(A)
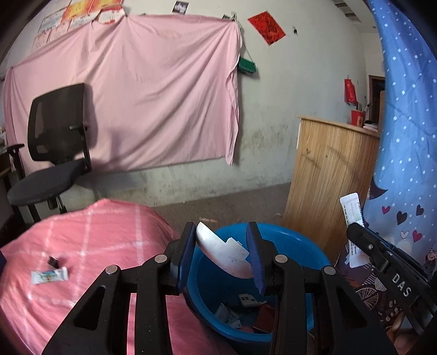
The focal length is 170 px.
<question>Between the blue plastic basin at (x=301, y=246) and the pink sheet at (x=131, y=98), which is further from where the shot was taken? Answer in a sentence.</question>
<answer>Between the blue plastic basin at (x=301, y=246) and the pink sheet at (x=131, y=98), the one that lies farther from the camera is the pink sheet.</answer>
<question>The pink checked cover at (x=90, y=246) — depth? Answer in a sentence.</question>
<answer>Looking through the camera, the pink checked cover at (x=90, y=246) is about 0.202 m away.</answer>
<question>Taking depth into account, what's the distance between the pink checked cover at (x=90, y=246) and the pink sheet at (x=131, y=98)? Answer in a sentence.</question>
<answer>The actual distance between the pink checked cover at (x=90, y=246) and the pink sheet at (x=131, y=98) is close to 0.968 m.</answer>
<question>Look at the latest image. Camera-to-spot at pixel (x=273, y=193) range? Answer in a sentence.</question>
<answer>In camera coordinates, the spot at pixel (x=273, y=193) has a depth of 1.524 m.</answer>
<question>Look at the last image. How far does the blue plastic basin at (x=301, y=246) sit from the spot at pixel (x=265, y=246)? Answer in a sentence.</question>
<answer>As the crow flies, the spot at pixel (x=265, y=246) to the blue plastic basin at (x=301, y=246) is 0.297 m.</answer>
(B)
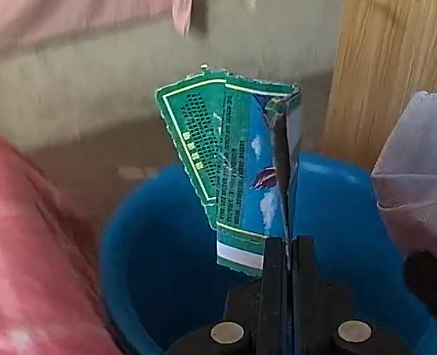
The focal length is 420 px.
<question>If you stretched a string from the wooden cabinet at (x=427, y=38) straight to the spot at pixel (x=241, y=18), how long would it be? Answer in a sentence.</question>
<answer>Taking depth into account, the wooden cabinet at (x=427, y=38) and the spot at pixel (x=241, y=18) are 0.945 m apart.</answer>
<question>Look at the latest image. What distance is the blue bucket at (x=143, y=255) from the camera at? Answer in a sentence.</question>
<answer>The blue bucket at (x=143, y=255) appears at a camera distance of 0.324 m.</answer>
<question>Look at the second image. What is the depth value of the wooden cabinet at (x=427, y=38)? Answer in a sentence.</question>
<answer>Looking through the camera, the wooden cabinet at (x=427, y=38) is about 0.546 m away.</answer>
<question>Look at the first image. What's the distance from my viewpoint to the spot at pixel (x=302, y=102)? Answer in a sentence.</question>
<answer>The distance from the camera to the spot at pixel (x=302, y=102) is 1.411 m.</answer>
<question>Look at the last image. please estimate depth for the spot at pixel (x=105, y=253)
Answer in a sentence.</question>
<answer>The camera sees the spot at pixel (x=105, y=253) at a depth of 0.288 m.</answer>
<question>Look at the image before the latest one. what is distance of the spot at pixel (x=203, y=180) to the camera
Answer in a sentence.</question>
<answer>The camera is separated from the spot at pixel (x=203, y=180) by 1.328 m.</answer>
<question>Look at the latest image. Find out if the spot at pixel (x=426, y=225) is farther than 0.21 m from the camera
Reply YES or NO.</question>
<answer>NO</answer>
